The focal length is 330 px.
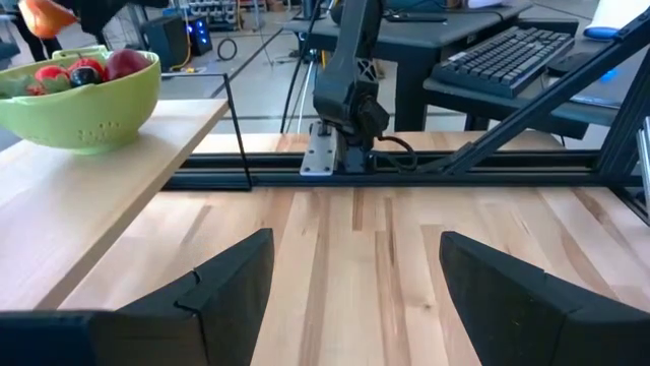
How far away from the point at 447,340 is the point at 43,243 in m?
0.327

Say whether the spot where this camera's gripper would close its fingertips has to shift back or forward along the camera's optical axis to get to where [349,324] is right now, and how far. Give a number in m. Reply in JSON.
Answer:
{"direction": "forward", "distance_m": 0.207}

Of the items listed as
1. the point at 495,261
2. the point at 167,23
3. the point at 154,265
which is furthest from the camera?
the point at 167,23

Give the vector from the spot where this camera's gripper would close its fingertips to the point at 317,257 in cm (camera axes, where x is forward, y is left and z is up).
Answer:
(28.0, 2.3, -6.5)

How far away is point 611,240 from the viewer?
15.11 inches

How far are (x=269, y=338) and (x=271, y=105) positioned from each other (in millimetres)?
2857

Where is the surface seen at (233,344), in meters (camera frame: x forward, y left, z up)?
(0.074, 0.022, -0.036)

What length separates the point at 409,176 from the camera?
0.487 m

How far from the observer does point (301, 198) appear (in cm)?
48.4

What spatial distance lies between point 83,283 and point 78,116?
8.52 inches

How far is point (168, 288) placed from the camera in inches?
2.64

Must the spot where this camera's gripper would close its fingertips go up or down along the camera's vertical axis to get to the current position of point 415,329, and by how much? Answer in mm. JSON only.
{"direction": "down", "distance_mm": 116}

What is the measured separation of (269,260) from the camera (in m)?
0.100

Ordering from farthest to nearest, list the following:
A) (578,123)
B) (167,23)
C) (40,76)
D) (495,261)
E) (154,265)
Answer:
(167,23) → (578,123) → (154,265) → (40,76) → (495,261)

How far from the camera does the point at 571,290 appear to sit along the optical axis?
0.216 feet

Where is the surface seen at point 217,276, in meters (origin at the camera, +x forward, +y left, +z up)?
(0.072, 0.024, -0.020)

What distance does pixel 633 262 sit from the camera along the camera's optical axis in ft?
1.168

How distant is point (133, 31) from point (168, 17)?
1.285ft

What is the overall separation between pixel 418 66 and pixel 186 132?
50.5 centimetres

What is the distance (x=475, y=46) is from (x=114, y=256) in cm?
79.5

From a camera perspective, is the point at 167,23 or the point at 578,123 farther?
the point at 167,23

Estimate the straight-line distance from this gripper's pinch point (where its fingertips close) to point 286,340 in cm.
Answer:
24.0

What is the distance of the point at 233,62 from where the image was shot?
152.85 inches

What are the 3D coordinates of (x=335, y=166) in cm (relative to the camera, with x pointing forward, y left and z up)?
(51.0, -1.2, 3.1)

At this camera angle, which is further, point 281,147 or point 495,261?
point 281,147

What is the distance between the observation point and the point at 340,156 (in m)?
0.498

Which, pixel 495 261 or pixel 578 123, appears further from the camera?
pixel 578 123
